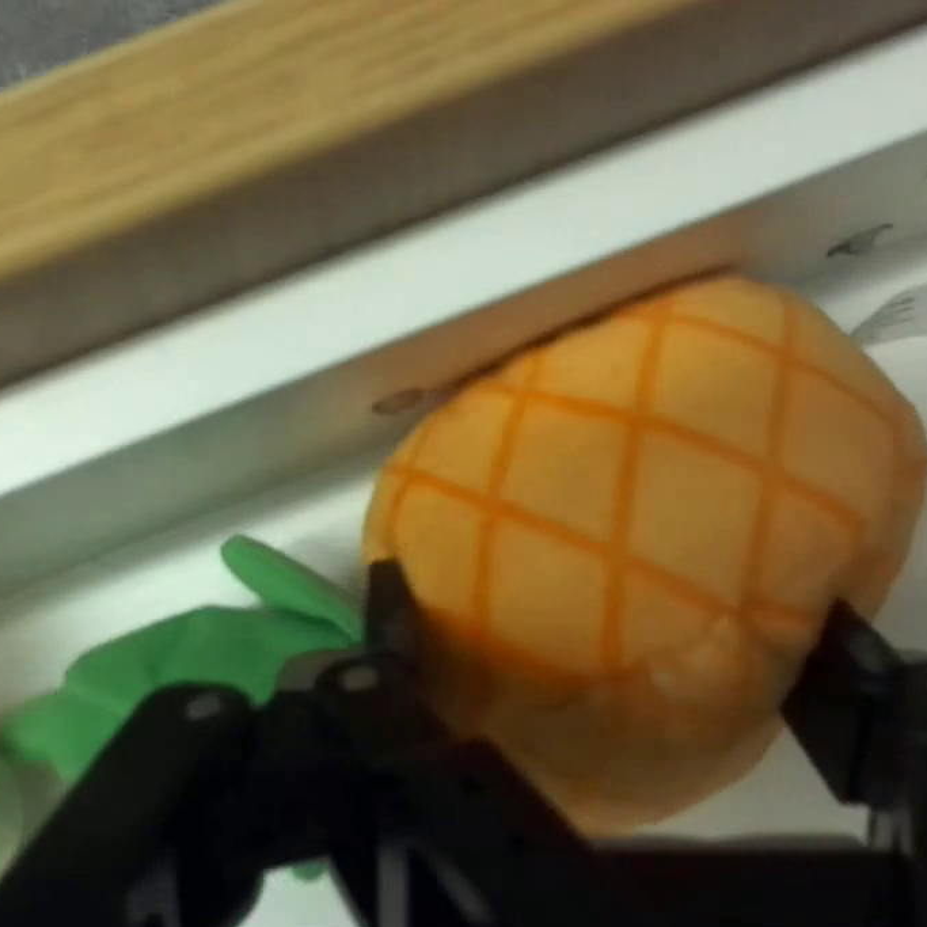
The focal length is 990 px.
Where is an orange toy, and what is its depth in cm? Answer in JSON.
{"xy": [637, 515], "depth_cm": 14.5}
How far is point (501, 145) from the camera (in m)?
0.114
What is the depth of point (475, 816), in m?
0.091
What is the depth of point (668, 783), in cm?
14.7
